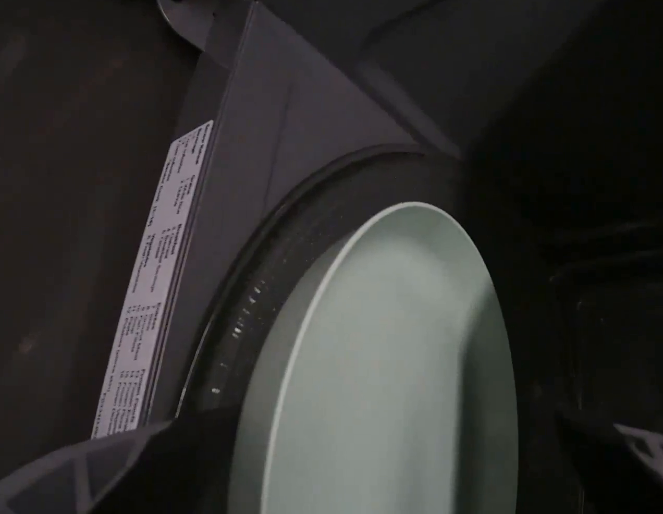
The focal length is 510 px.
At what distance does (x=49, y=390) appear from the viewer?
6.48 inches

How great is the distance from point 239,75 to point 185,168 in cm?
4.0

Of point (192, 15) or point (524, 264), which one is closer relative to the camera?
point (192, 15)

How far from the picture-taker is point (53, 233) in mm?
175

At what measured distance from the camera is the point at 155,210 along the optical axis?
0.19 metres

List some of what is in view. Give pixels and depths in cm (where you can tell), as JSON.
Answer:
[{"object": "plate", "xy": [372, 497]}, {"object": "turntable", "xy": [236, 311], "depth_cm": 16.2}]

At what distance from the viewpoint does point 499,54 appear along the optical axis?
212 millimetres

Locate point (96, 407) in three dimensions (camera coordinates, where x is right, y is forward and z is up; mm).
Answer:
(-82, 174, -51)

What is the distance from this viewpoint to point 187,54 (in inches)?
8.86

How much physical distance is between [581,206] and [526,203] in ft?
0.12

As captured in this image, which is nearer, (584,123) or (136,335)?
(136,335)

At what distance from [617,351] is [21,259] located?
0.38 m

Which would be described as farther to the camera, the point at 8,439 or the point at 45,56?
the point at 45,56

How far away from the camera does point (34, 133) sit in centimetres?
17.6

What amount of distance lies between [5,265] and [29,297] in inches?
0.50

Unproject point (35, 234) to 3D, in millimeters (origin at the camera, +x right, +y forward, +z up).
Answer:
(-99, 171, 8)

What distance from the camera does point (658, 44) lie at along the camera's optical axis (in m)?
0.19

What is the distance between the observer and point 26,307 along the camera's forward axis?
165 mm
